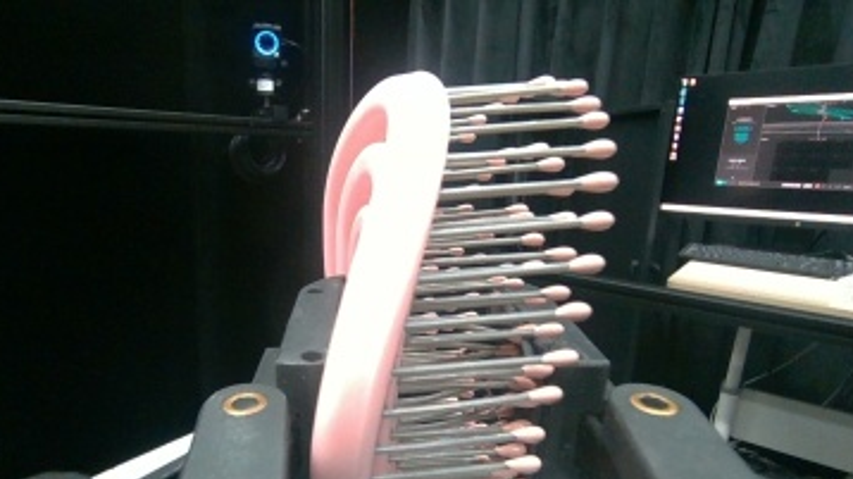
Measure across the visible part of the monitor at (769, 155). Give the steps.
True size: about 34.8 cm
Edge pixels: (769, 72), (769, 222)
Size in pixels = 222 - 72 = 150 px
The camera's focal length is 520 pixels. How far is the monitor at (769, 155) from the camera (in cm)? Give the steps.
Depth = focal length * true size / size in pixels = 520 * 34.8 / 150 = 120.6 cm
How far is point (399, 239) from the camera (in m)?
0.067
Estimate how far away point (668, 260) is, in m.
1.500
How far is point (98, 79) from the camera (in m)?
1.047
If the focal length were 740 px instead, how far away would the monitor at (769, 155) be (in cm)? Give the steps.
Depth = focal length * true size / size in pixels = 740 * 34.8 / 150 = 171.7 cm
